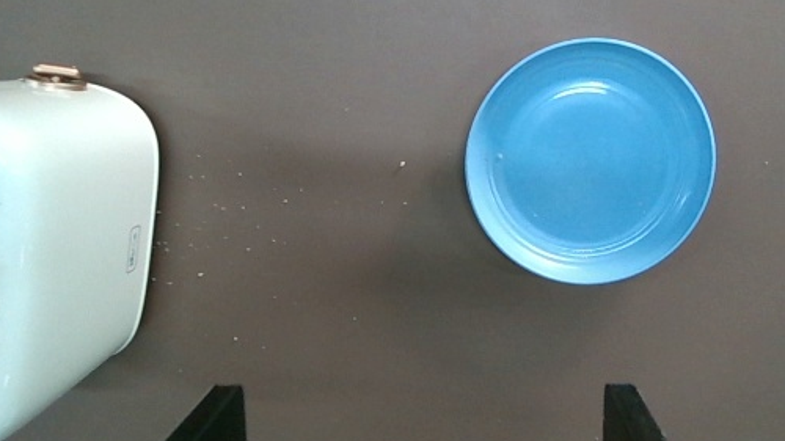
- the blue plate range from camera: 19.6 inches
- the white toaster range from camera: 14.3 inches
- width of the blue plate in scene: 7.8 inches
